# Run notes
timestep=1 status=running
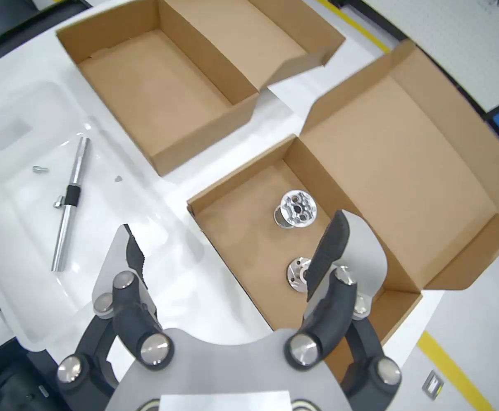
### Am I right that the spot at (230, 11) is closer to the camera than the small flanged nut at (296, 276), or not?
No.

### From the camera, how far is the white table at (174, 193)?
13.0 inches.

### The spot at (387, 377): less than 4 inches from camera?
Yes.

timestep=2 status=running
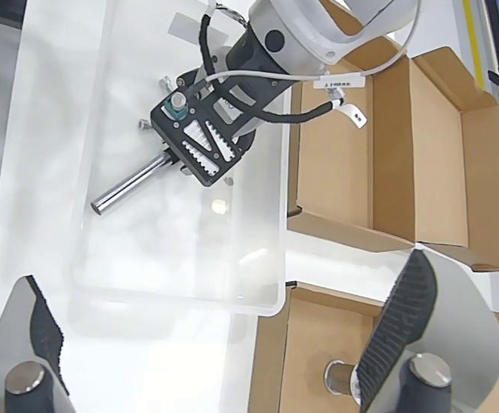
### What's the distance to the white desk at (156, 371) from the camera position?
13.2 inches.

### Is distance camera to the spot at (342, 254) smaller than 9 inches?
No.

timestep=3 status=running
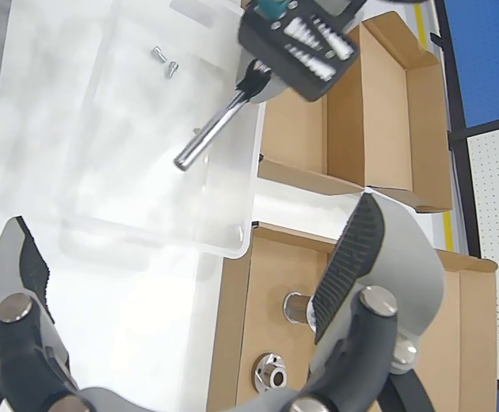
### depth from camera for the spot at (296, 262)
19.3 inches.

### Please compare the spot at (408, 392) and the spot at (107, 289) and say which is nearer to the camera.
The spot at (408, 392).

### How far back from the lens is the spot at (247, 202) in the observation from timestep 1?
13.4 inches.

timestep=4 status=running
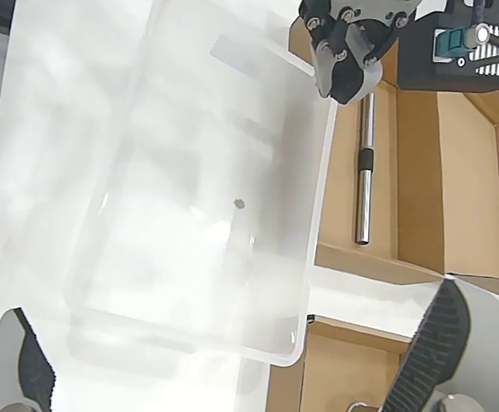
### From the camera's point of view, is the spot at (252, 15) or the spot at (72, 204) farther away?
The spot at (252, 15).

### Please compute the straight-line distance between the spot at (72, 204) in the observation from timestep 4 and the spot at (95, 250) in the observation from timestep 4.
1.7 inches.

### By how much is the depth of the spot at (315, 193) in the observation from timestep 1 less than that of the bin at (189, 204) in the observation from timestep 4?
2.2 inches.

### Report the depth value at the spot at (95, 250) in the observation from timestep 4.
13.8 inches.

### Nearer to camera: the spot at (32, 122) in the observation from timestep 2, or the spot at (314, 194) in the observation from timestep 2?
The spot at (32, 122) in the observation from timestep 2.

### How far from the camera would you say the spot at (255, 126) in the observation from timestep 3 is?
14.5 inches.

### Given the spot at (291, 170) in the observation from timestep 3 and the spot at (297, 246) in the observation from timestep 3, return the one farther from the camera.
The spot at (297, 246) in the observation from timestep 3.

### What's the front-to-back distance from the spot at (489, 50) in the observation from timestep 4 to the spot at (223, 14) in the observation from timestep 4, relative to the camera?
6.6 inches.

